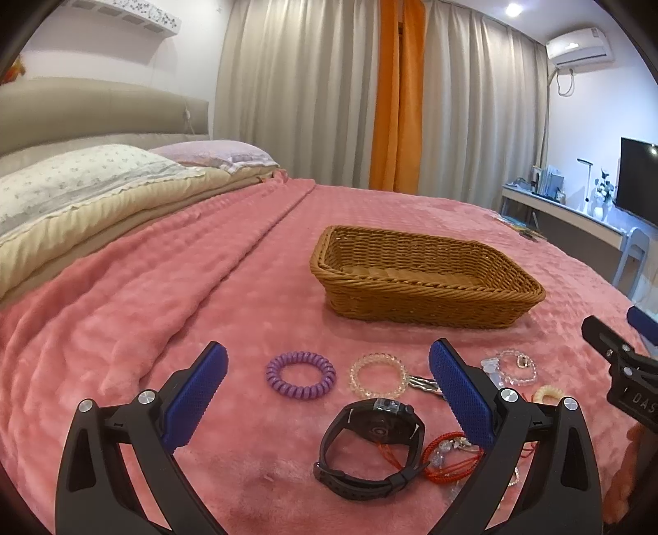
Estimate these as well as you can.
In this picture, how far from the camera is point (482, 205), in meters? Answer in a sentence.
Point (482, 205) sits 1.930 m from the camera.
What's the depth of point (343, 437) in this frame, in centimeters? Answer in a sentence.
The depth of point (343, 437) is 14.3 cm.
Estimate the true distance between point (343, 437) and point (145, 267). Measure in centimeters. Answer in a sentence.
Measured point to point, point (343, 437) and point (145, 267) are 34.4 cm apart.
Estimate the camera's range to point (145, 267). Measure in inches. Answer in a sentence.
The distance between the lens and point (145, 267) is 11.9 in.
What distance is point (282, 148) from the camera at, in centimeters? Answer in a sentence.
The distance from the camera to point (282, 148) is 187.5 cm.
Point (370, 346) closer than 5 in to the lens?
No
